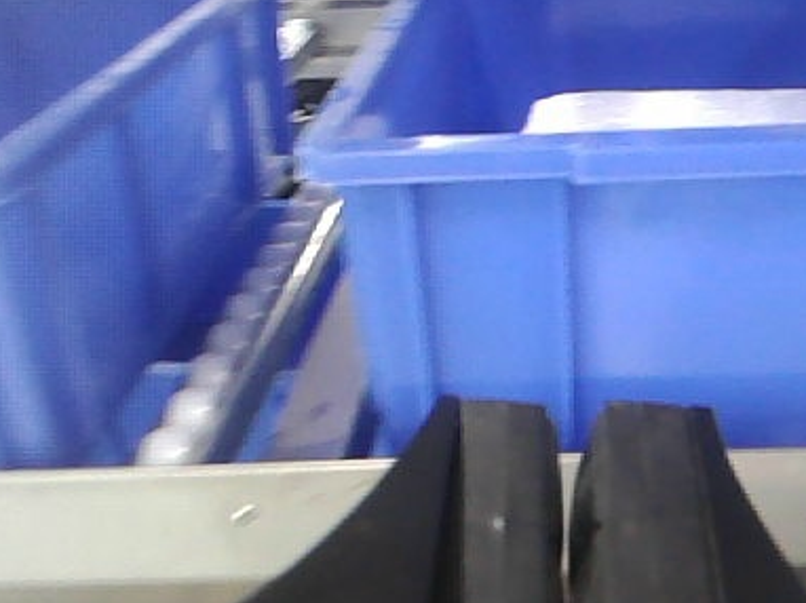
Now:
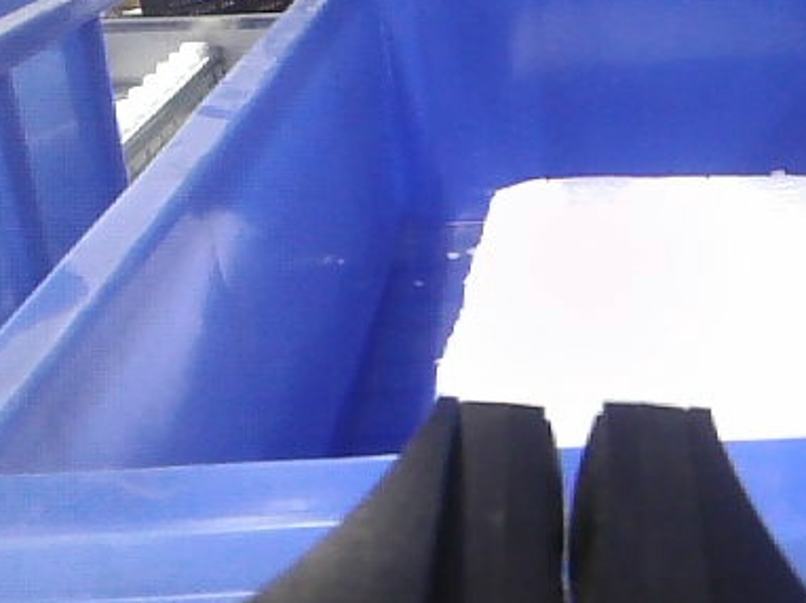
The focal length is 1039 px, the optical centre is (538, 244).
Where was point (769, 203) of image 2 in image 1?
[719, 104]
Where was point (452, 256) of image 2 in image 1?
hidden
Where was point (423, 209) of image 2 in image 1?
[488, 126]
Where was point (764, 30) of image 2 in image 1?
out of view
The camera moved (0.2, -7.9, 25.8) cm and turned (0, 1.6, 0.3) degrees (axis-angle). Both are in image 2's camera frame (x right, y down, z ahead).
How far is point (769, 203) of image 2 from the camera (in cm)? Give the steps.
In image 1: (719, 104)
Lens distortion: small
With the camera's turn undone = (719, 104) rotated by (0, -1.6, -0.3) degrees = (689, 104)
Parallax in y = 104 - 203 = -99 px
Pixels from centre = 104 - 244 = -140 px
Depth = (focal length * move down - pixels from centre * move ahead) / parallax = (1039 * (-7.9) - (-140) * 25.8) / (-99) = (-8208.1 - (-3612)) / (-99) = -4596.1 / (-99) = 46.4 cm
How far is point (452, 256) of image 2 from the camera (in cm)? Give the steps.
In image 1: hidden, so can't triangulate
Depth ≈ 58.5 cm
